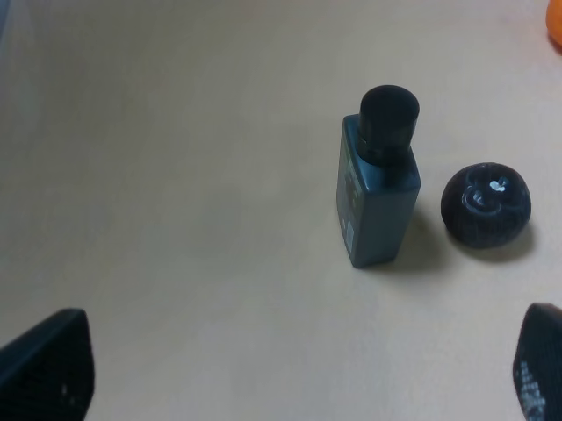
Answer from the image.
Give the depth of the spot at (487, 84) relative to the camera.
Answer:
It's roughly 477 mm from the lens.
Distance, the ball at (486, 204) to the bottle at (378, 187)?
Answer:
approx 95 mm
Estimate the camera's range to the spot at (133, 67).
Answer:
The camera is 507 mm from the spot at (133, 67).
Work out whether the bottle at (378, 187) or the ball at (486, 204) is the more distant one.
Answer:
The ball.
From this vantage point, how far off is the spot at (320, 19)?
Answer:
529 mm or so.
Which is further off, the spot at (283, 34) or the spot at (248, 172)?
Answer:
The spot at (283, 34) is the farther one.
What's the camera's distance to the spot at (241, 147)?
Answer:
I'd say 453 mm.
